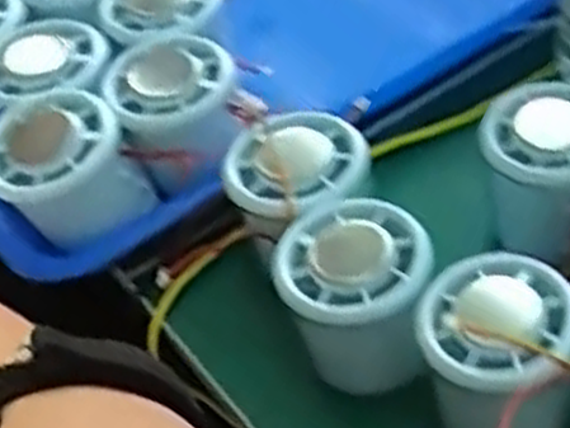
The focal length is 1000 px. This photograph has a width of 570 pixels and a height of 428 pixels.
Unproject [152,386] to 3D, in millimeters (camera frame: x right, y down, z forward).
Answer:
(-33, 45, 272)

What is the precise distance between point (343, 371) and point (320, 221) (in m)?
0.061

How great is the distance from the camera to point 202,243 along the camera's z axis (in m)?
0.441

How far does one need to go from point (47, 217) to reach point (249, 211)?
10.1 centimetres

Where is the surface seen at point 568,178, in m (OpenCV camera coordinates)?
(0.109, -0.015, 0.377)

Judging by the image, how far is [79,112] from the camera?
0.454 metres

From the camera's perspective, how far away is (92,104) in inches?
17.84

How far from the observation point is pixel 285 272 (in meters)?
0.371

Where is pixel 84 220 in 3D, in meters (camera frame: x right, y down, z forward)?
(-0.084, 0.004, 0.464)

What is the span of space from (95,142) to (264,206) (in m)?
0.086

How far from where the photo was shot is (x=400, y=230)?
0.372 meters

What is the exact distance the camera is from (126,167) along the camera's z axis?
45.4 centimetres

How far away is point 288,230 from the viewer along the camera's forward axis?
0.388 meters

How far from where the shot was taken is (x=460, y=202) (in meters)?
0.482

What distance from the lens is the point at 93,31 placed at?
1.605ft
